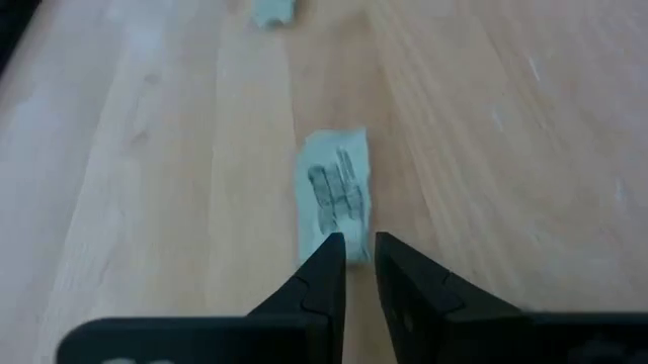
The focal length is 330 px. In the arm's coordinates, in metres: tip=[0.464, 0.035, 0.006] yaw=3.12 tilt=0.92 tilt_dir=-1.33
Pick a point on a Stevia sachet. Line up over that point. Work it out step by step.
Stevia sachet: pixel (336, 200)
Going straight down, the gripper lands at: (364, 252)
Error right in the image ~ -0.010 m
Error up in the image ~ 0.022 m
Image right, in the arm's axes = (cos(yaw), sin(yaw)) = (cos(3.12), sin(3.12)) = (-1.000, 0.022)
Image up, in the arm's axes = (-sin(yaw), cos(yaw)) = (-0.022, -1.000)
Move = error right * image right + error up * image up = -0.010 * (-1.000, 0.022) + 0.022 * (-0.022, -1.000) = (0.010, -0.022) m
Target = tip + move = (0.464, 0.035) + (0.010, -0.022) = (0.474, 0.013) m
Distance to move = sqrt(0.010**2 + (-0.022)**2) = 0.024 m
Lined up before moving (within 0.02 m)? 0.024 >= 0.02, so no
